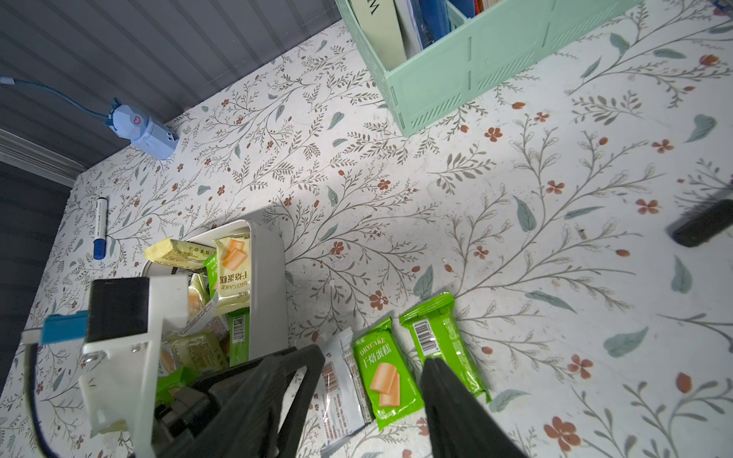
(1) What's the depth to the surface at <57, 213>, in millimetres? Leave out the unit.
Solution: 663
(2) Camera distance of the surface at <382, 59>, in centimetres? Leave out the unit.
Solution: 31.8
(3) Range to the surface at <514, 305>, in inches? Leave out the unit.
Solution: 8.8
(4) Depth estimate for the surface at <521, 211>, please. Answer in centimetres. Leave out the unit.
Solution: 24.8
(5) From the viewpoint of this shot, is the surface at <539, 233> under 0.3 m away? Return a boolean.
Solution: true
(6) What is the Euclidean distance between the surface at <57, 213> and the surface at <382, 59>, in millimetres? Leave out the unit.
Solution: 891
